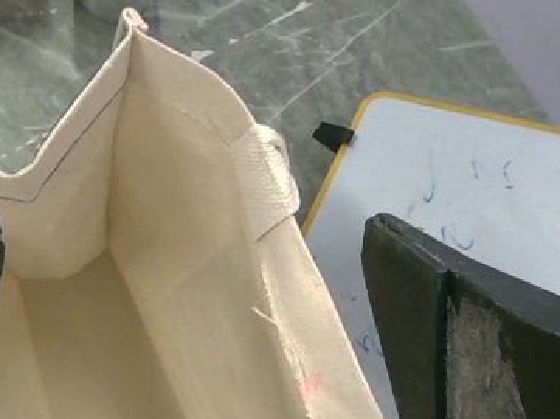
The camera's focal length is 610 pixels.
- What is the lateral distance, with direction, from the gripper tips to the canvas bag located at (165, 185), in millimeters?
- Roughly 19 millimeters left for the canvas bag located at (165, 185).
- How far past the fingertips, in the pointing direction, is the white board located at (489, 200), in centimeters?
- Estimated 18.1 centimeters.
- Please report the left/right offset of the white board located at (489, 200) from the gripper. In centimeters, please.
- 21.8 centimeters right to line up with the white board located at (489, 200).
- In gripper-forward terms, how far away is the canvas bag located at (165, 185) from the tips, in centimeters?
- Something like 10.8 centimeters.
